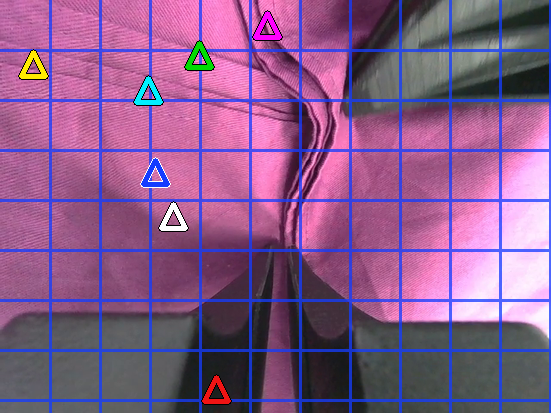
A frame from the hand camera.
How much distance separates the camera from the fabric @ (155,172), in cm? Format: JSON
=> {"estimate_cm": 11.0}
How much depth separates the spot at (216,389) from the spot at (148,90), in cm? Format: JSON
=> {"estimate_cm": 5.8}
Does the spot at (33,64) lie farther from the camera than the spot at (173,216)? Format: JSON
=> {"estimate": false}
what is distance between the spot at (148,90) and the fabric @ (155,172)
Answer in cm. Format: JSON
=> {"estimate_cm": 2.6}
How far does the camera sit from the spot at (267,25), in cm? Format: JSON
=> {"estimate_cm": 10.4}
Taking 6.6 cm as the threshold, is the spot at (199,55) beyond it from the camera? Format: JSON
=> {"estimate": true}
